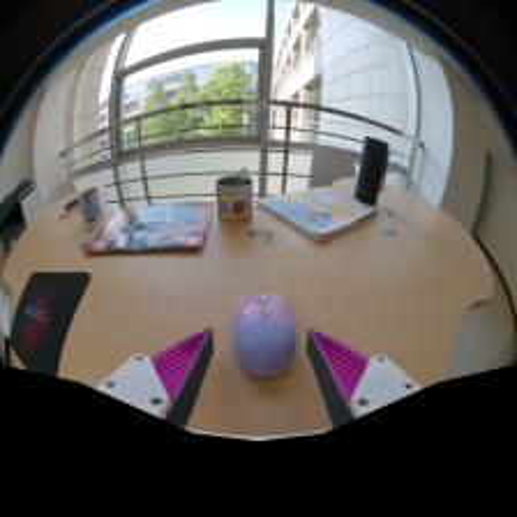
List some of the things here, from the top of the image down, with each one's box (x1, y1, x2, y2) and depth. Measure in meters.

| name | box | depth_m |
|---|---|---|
| black cylindrical speaker | [355, 136, 390, 205] | 0.510 |
| grey chair | [309, 148, 355, 187] | 1.172 |
| potted plant | [217, 168, 254, 226] | 0.357 |
| red magazine | [85, 203, 212, 254] | 0.379 |
| purple computer mouse | [233, 293, 295, 376] | 0.174 |

